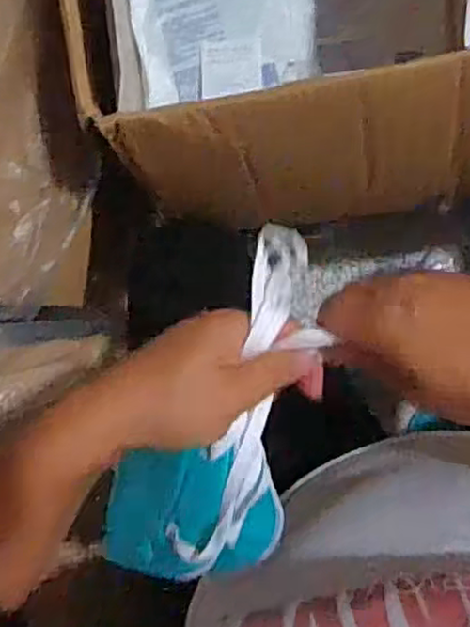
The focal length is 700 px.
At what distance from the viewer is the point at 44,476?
32.5 cm

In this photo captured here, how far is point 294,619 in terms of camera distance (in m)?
0.292

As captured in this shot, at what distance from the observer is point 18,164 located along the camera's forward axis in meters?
0.588

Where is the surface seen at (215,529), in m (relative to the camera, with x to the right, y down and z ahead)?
(-0.009, 0.103, 0.335)

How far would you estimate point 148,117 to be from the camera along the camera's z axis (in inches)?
19.46

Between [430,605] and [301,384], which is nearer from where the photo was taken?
[430,605]

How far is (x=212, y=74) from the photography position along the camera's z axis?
1.905 ft

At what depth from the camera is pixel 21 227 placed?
0.591m

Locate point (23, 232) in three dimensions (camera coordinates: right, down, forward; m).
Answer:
(-0.179, -0.069, 0.592)

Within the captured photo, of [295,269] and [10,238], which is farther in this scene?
[10,238]

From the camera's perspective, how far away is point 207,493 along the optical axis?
34.5cm

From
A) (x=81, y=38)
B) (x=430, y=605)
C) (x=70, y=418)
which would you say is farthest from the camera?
(x=81, y=38)

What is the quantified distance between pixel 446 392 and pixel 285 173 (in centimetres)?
29.0

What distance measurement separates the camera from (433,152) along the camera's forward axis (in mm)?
547

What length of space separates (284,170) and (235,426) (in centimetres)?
26.4

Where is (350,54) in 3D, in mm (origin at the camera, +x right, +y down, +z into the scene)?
(96, -217, 577)

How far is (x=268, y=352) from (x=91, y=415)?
89 millimetres

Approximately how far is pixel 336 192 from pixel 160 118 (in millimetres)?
160

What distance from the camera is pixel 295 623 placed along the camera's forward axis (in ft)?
0.947

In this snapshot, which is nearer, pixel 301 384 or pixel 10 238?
pixel 301 384

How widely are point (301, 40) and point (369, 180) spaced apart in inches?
5.24

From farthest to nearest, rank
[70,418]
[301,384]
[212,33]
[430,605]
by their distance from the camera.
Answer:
[212,33] > [301,384] > [70,418] > [430,605]
